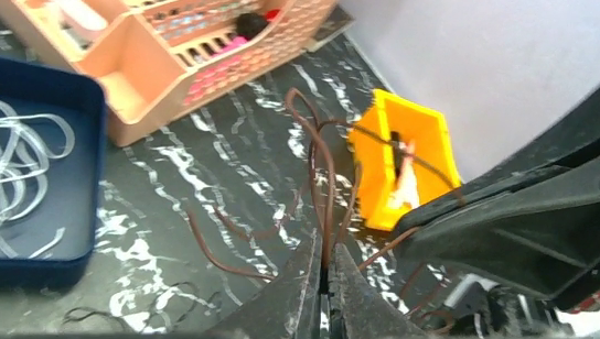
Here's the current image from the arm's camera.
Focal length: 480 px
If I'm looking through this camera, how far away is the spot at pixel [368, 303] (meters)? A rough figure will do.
0.09 meters.
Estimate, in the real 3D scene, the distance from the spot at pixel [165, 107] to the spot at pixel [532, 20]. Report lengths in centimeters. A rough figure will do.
50 centimeters.
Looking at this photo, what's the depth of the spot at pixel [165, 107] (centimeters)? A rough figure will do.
50 centimeters.
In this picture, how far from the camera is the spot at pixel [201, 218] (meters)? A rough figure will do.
0.50 meters.
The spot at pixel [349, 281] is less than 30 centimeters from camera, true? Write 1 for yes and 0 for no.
1
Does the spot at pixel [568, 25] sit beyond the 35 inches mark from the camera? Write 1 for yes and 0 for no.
0
